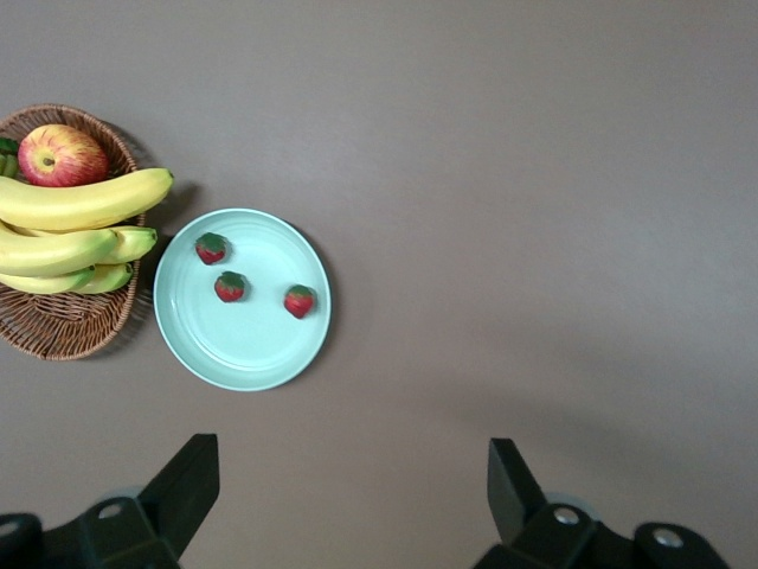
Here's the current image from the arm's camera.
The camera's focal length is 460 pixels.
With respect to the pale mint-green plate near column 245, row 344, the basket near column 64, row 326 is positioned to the left in the frame.
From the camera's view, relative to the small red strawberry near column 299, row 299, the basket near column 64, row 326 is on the left.
